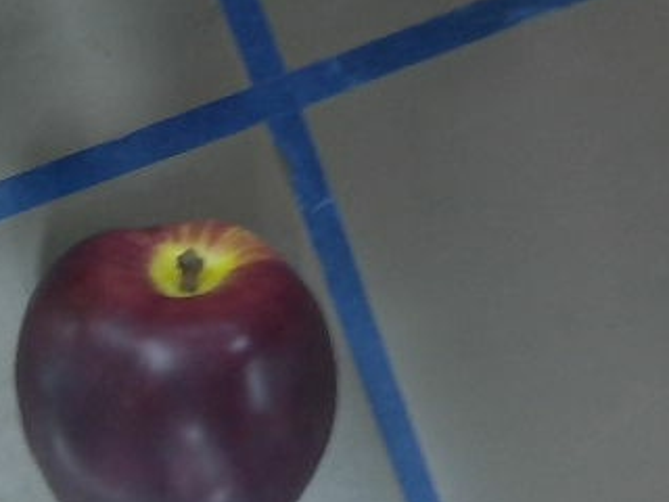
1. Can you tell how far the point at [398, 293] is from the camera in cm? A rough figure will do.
28 centimeters
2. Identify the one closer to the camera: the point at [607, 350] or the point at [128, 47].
the point at [128, 47]
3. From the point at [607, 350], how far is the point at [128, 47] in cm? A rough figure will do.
16 centimeters
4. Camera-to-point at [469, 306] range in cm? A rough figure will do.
28 centimeters
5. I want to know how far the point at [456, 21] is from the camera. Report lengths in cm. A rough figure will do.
27 centimeters
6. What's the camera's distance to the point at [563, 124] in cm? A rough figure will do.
28 centimeters
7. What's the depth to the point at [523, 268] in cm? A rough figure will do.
28 centimeters
